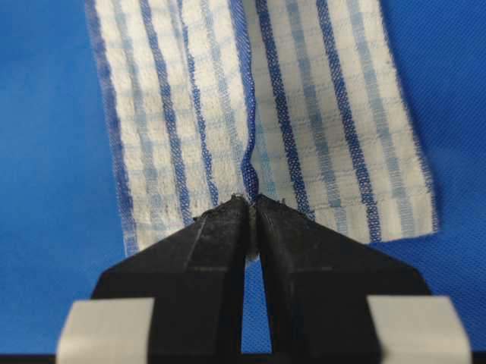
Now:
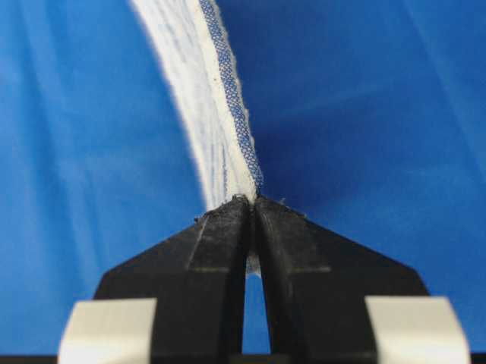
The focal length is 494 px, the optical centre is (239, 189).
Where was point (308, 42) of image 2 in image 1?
out of view
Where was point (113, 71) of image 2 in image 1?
out of view
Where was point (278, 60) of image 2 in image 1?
out of view
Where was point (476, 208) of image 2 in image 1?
out of view
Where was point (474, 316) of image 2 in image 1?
out of view
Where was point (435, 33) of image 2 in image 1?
out of view
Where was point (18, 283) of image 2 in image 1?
[82, 181]
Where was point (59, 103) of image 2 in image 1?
out of view
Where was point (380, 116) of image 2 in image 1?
out of view
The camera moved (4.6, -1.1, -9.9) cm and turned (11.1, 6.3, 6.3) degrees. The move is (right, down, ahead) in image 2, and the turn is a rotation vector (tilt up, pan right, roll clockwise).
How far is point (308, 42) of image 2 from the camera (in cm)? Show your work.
Same point in image 1: out of view, so can't triangulate
Depth by eye ≈ 35.6 cm
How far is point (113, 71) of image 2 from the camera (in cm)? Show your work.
Same point in image 1: out of view, so can't triangulate
Depth by eye ≈ 35.4 cm
